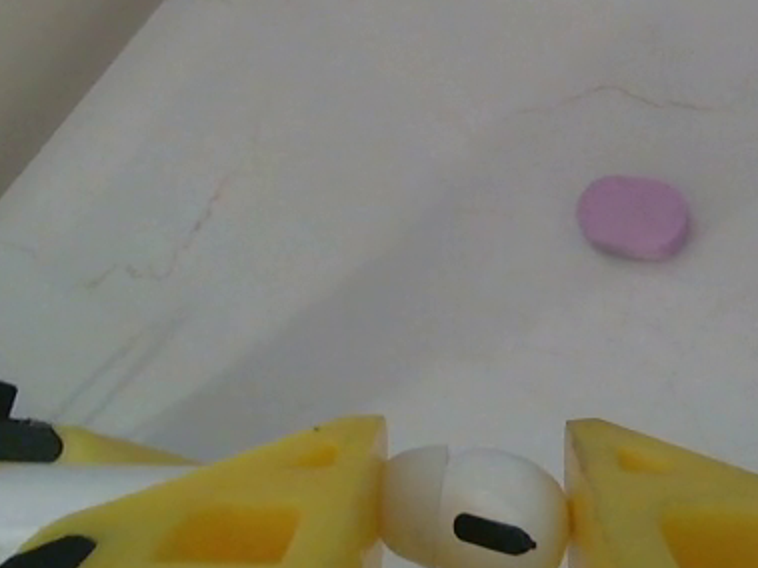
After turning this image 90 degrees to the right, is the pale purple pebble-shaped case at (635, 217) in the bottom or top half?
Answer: Bottom.
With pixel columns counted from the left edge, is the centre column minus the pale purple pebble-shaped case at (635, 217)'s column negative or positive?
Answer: Negative.
